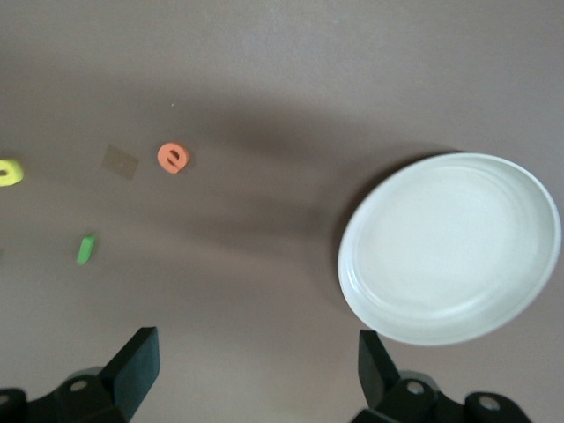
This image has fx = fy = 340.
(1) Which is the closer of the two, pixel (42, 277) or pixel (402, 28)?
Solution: pixel (402, 28)
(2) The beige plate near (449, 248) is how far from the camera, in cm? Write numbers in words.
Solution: thirty-three centimetres
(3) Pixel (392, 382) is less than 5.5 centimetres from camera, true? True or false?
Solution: false
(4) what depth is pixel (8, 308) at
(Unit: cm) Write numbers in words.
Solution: thirty-eight centimetres
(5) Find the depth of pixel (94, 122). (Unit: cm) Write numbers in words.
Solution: thirty centimetres
